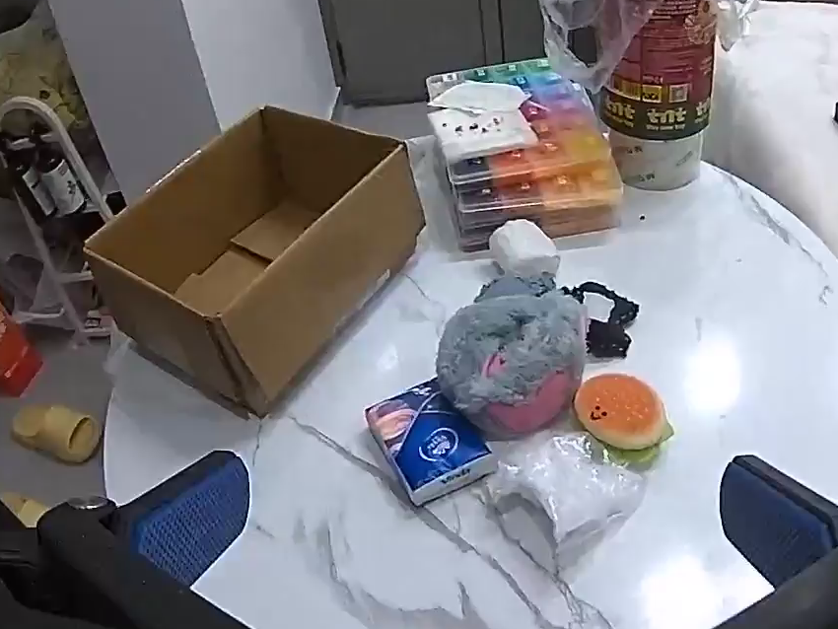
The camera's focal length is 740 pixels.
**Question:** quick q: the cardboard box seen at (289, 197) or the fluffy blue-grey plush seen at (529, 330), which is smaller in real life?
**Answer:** fluffy blue-grey plush

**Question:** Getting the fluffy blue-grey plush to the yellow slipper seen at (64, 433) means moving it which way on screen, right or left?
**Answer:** left

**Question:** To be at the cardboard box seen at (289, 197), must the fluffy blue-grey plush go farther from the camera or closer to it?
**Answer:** farther

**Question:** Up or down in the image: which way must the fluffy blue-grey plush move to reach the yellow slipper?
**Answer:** down

